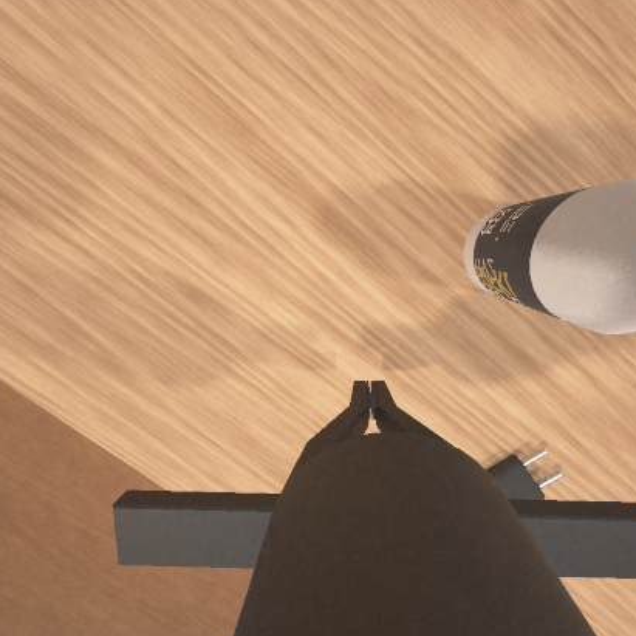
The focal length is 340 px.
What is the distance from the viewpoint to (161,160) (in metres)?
0.18

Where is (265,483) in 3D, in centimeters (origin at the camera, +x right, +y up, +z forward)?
(-3.2, -10.7, 22.2)

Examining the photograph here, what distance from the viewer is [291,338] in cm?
19.8

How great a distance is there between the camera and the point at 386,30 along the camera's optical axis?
0.16 metres

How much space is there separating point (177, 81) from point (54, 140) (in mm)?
72

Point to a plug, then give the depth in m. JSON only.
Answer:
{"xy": [519, 477], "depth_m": 0.188}

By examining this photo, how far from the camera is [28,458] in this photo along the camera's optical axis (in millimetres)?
999

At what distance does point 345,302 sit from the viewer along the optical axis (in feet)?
0.62

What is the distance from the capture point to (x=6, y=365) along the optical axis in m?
0.22

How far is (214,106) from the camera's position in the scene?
17.5 cm

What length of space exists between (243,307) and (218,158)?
7.9 cm

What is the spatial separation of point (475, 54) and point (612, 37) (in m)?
0.07

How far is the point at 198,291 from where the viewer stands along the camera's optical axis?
197 mm

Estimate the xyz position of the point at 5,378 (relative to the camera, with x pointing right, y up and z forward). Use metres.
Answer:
(-0.187, -0.037, 0.222)
